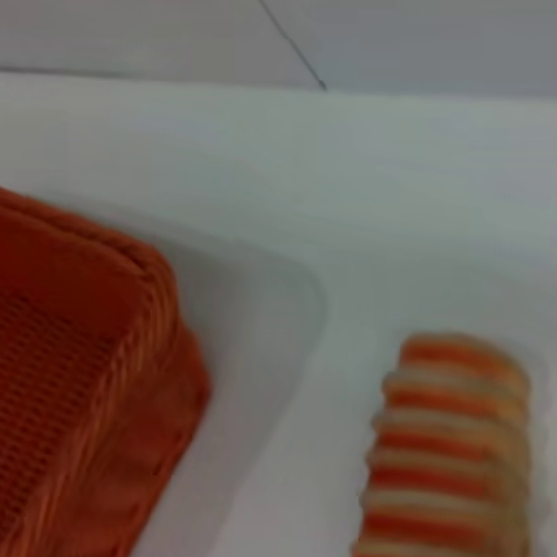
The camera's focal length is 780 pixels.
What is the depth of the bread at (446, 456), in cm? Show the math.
Physical size ≈ 6.3 cm
Edge pixels: (368, 455), (530, 458)
Apparent size = √((530 - 368)² + (458 - 455)²) = 162 px
Depth = focal length × physical size / apparent size = 780 × 6.3 / 162 = 30.3 cm
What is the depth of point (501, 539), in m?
0.27
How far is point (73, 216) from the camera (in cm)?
38.1
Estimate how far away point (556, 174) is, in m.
0.37
